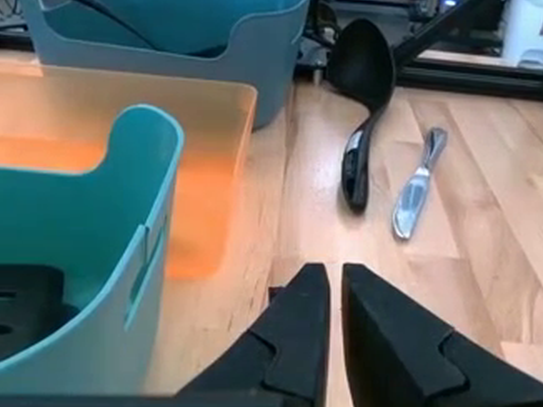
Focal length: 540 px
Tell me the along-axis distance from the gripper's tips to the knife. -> 321 millimetres
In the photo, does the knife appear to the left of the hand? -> no
